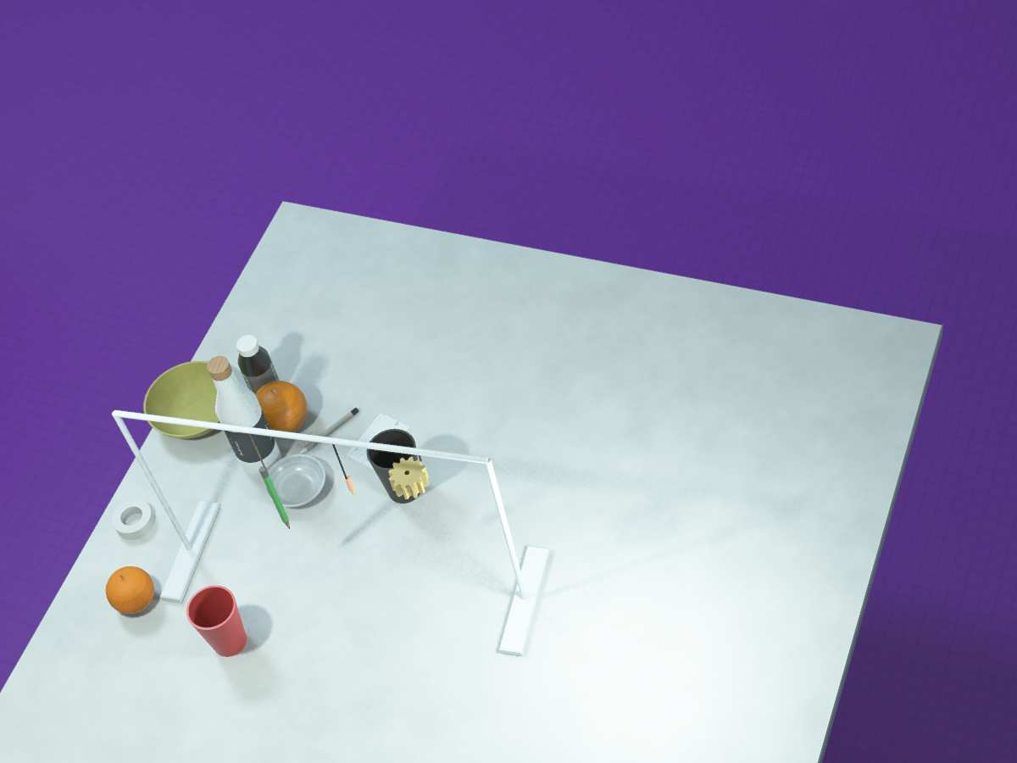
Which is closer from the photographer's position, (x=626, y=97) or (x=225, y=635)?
(x=225, y=635)

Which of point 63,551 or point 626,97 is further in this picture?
point 626,97

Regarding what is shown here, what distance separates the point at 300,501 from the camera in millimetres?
2457

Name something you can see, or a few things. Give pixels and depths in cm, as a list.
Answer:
- bowl (297, 479): 248.2 cm

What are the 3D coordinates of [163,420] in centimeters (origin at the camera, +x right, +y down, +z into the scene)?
(-42.7, 4.9, 215.1)

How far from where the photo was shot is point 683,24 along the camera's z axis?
159.78 inches

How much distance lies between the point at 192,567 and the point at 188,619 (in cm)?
15.9

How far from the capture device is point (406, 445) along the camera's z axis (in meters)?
2.406

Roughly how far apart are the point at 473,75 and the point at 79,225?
97.0cm

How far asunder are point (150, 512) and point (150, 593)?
0.472 ft

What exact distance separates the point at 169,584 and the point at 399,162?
67.81 inches

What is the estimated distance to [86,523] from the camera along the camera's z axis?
11.272 feet

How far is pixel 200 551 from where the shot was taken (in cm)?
242.8

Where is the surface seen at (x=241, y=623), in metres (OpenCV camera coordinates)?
(-0.354, 0.321, 2.300)

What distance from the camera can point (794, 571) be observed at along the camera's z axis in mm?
2282

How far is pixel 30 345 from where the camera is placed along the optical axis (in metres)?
3.742

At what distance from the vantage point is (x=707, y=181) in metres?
3.750

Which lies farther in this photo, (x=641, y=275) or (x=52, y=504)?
(x=52, y=504)
